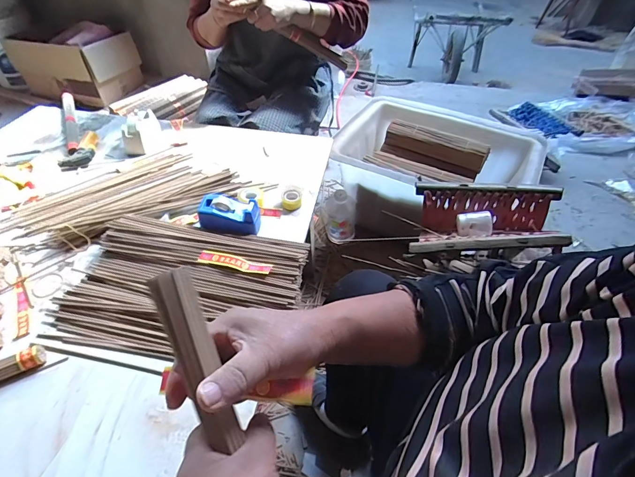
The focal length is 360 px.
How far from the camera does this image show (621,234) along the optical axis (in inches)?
49.62

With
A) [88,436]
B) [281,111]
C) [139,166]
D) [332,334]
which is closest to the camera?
[332,334]

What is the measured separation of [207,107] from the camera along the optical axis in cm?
98.1

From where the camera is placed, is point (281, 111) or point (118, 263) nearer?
point (118, 263)

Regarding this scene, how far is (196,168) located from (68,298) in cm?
35.3

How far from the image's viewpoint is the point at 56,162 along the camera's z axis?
0.755 meters

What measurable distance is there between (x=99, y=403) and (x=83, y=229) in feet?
0.980

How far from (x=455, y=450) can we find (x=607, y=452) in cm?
9.2

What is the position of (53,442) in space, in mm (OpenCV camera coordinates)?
(-294, 227, 401)

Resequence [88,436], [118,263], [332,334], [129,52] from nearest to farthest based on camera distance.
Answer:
[332,334] → [88,436] → [118,263] → [129,52]

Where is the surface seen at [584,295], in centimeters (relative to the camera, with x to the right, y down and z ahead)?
(18.1, 3.8, 24.4)

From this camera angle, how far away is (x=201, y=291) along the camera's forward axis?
519 mm

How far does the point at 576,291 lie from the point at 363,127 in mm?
988

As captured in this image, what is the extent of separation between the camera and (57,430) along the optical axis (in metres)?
0.410

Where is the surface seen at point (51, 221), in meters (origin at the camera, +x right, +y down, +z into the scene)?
(-0.467, -0.030, 0.634)

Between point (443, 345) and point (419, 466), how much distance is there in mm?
114

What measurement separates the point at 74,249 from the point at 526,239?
32.98 inches

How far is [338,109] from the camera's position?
6.030 ft

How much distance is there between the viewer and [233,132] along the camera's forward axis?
0.885m

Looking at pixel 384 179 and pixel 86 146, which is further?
pixel 384 179

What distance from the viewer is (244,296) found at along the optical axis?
1.688 ft

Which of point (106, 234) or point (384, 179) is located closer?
point (106, 234)

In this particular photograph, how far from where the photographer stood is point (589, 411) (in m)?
0.188
